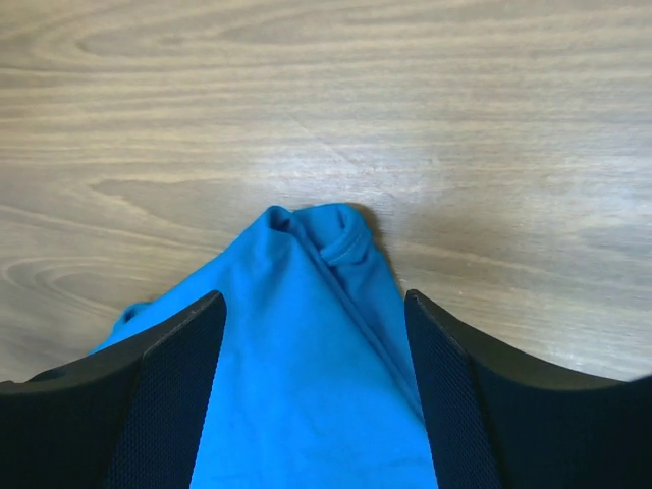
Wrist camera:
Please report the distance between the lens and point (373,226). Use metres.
0.210m
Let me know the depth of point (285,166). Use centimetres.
22.2cm
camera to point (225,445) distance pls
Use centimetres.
23.8cm
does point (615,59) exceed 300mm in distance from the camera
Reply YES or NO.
NO
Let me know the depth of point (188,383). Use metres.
0.109m
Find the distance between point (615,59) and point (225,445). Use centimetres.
27.6cm
